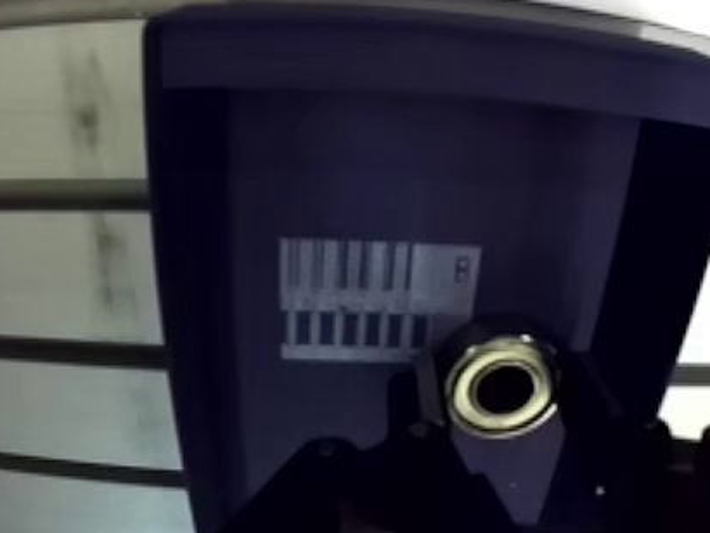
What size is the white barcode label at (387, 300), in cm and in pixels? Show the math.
True size ≈ 5.0 cm
Endpoints: (281, 300), (473, 300)
Size in pixels = 473 - 281 = 192 px
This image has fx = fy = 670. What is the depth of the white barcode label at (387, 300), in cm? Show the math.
Distance = focal length · true size / size in pixels = 670 · 5.0 / 192 = 17.4 cm
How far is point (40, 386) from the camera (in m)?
0.190
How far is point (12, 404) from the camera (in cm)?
19.2
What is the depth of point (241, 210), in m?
0.157
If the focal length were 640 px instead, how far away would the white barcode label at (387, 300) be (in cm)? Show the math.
Distance = focal length · true size / size in pixels = 640 · 5.0 / 192 = 16.7 cm
